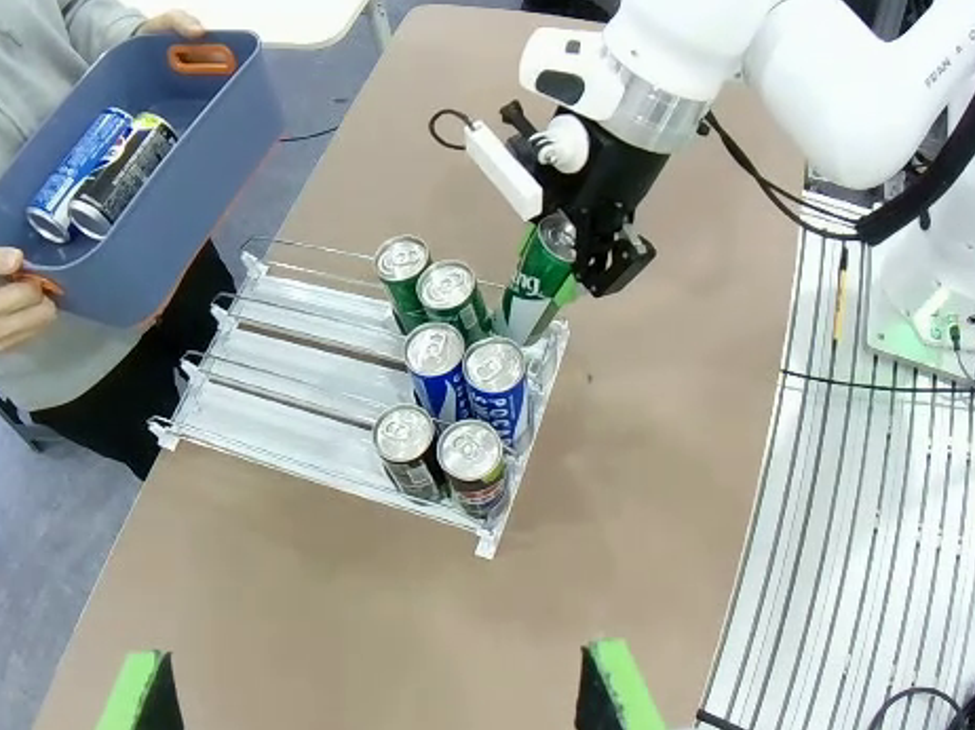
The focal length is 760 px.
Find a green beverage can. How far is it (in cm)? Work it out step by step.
Location: (539, 290)
Edge pixels: (518, 269), (575, 291)
Apparent size = √((575 - 518)² + (291 - 269)²) = 61 px
Actual size ≈ 5.2 cm
Distance from the camera = focal length × actual size / apparent size = 760 × 5.2 / 61 = 64.8 cm
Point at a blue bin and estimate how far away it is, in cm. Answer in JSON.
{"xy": [146, 258], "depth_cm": 57.0}
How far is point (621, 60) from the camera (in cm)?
42.7
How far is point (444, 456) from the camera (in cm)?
59.8
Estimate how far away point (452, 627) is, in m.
0.664
